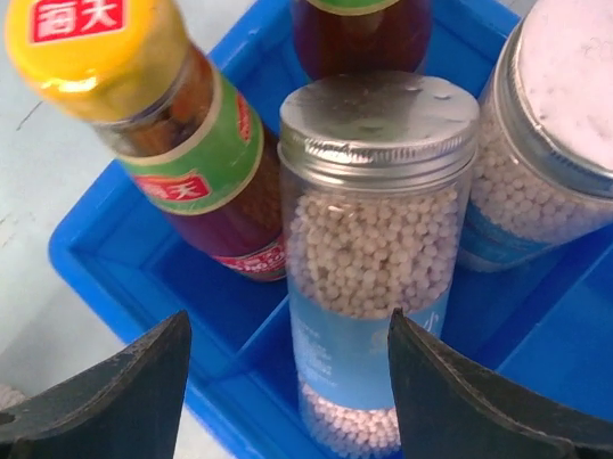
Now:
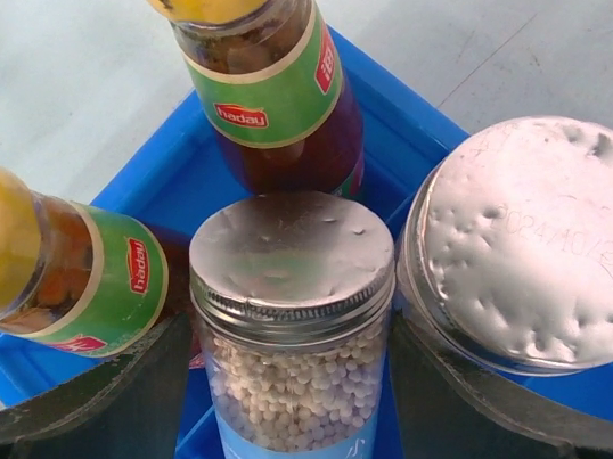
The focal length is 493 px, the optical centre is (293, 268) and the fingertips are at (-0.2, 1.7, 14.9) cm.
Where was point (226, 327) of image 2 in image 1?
[323, 178]
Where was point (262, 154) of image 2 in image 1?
[343, 27]
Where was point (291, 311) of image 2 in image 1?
[388, 152]
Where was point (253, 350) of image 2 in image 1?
[344, 199]
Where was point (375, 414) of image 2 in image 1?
[448, 291]
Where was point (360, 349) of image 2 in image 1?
[448, 201]
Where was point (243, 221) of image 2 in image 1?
[329, 90]
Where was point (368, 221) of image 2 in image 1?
[450, 89]
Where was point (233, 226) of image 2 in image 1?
[320, 94]
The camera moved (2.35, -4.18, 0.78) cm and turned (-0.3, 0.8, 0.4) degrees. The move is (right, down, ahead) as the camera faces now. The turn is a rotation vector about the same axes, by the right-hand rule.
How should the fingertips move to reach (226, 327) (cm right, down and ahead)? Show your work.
Same point in image 1: (323, 178)
Lens distortion: small
Without the rotation = (323, 178) rotated by (0.3, -0.8, -0.4) degrees = (315, 175)
Disparity in y = 175 - 327 = -152 px
Pixels from centre = 175 - 268 = -93 px
Depth = (focal length * move down - pixels from centre * move ahead) / disparity = (493 * (-4.18) - (-93) * 0.78) / (-152) = (-2060.74 - (-72.54)) / (-152) = -1988.2 / (-152) = 13.1 cm
Right of the camera = (x - centre x) * depth / focal length = (226 - 293) * 13.1 / 493 = -1.8 cm
Down from the camera = (y - centre y) * depth / focal length = (327 - 268) * 13.1 / 493 = 1.6 cm
From the fingertips = (right, down, depth) - fingertips = (-1.8, 1.6, 13.1) - (-0.2, 1.7, 14.9) = (-1.6, -0.1, -1.8) cm
Between the fingers? maybe
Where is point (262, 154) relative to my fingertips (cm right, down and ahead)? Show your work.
Same point in image 1: (343, 27)
Lens distortion: small
Without the rotation = (343, 27) rotated by (0.3, -0.8, -0.4) degrees = (334, 24)
Disparity in y = 24 - 154 = -130 px
Pixels from centre = 24 - 268 = -244 px
Depth = (focal length * move down - pixels from centre * move ahead) / disparity = (493 * (-4.18) - (-244) * 0.78) / (-130) = (-2060.74 - (-190.32)) / (-130) = -1870.42 / (-130) = 14.4 cm
Right of the camera = (x - centre x) * depth / focal length = (262 - 293) * 14.4 / 493 = -0.9 cm
Down from the camera = (y - centre y) * depth / focal length = (154 - 268) * 14.4 / 493 = -3.3 cm
From the fingertips = (right, down, depth) - fingertips = (-0.9, -3.3, 14.4) - (-0.2, 1.7, 14.9) = (-0.7, -5.0, -0.5) cm
Between the fingers? no
